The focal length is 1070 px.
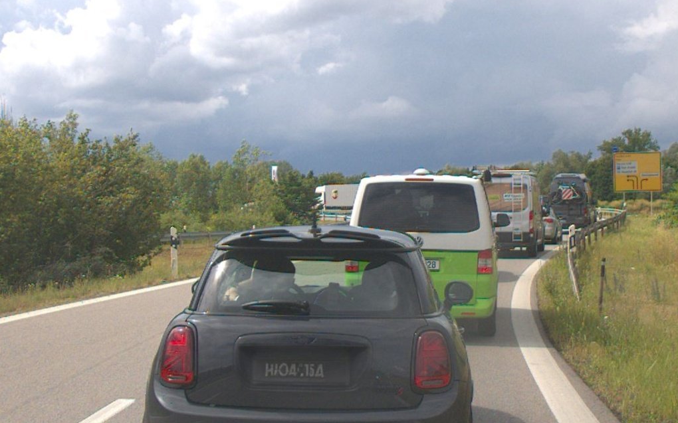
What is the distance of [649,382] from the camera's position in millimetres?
9262

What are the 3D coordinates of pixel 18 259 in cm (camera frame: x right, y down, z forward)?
(-906, 130, 3051)

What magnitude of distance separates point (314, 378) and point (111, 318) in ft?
33.7

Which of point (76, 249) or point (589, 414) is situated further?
point (76, 249)

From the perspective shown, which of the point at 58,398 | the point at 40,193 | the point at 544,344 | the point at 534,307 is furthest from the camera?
the point at 40,193

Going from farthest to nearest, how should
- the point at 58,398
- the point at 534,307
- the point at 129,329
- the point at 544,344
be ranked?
the point at 534,307
the point at 129,329
the point at 544,344
the point at 58,398

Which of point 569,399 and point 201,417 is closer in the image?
point 201,417

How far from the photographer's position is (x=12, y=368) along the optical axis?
33.9ft

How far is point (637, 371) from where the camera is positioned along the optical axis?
980 cm

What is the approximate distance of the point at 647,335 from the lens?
12742 mm

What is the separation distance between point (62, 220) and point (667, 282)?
15826mm

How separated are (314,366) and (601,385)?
4.98m

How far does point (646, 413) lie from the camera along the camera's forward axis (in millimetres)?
8285

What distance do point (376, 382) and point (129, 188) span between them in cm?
3005

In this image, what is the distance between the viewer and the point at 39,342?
12.4 metres

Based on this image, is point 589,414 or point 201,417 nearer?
point 201,417

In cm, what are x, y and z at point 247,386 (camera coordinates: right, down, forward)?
(-45, 81, 525)

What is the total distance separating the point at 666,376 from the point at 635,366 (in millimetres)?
307

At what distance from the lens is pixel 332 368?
526 cm

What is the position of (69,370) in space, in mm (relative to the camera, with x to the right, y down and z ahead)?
(-2576, 1452, 10281)

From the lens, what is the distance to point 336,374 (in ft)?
17.6

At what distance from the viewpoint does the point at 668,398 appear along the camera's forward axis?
27.3ft

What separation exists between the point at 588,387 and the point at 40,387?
15.6 feet
